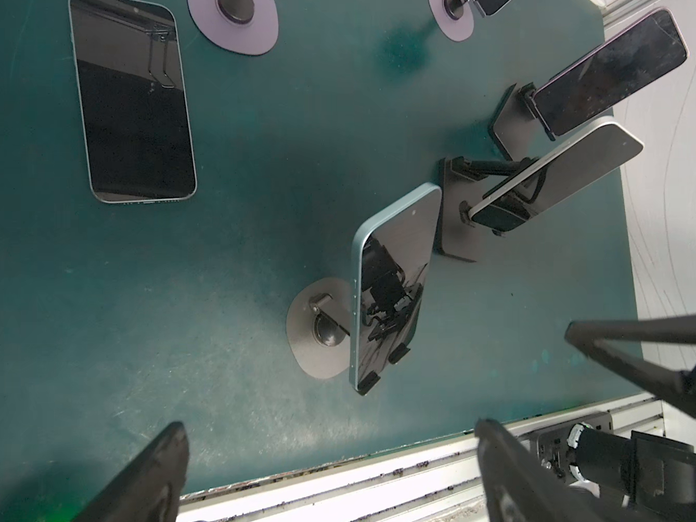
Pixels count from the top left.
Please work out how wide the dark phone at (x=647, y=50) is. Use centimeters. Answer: 6.9
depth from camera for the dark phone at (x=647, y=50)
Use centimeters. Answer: 40.2
